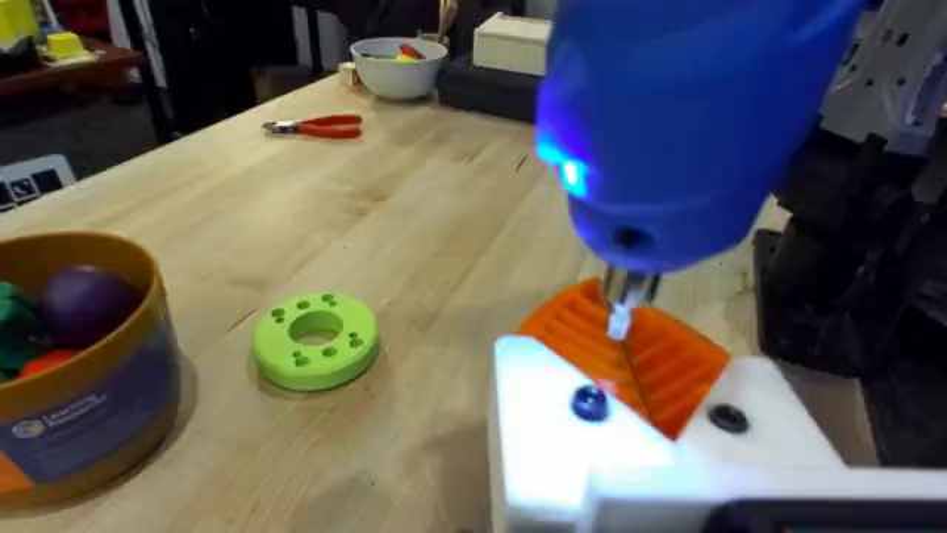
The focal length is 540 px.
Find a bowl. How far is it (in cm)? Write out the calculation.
Pixel: (401, 67)
Opposite edges: (355, 68), (440, 68)
Size in the image = 440 − 355 = 85 px
True size ≈ 13.0 cm
Depth = focal length × true size / size in the image = 540 × 13.0 / 85 = 82.6 cm
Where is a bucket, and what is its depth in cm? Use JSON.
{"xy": [82, 387], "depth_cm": 25.6}
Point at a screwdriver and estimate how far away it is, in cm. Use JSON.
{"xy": [681, 135], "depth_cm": 7.6}
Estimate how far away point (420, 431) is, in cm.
34.3
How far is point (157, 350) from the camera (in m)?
0.298
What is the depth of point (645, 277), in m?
0.106
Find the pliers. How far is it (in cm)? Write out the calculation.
Pixel: (314, 128)
Opposite edges: (264, 126), (361, 126)
Size in the image = 361 − 264 = 97 px
True size ≈ 13.1 cm
Depth = focal length × true size / size in the image = 540 × 13.1 / 97 = 72.9 cm
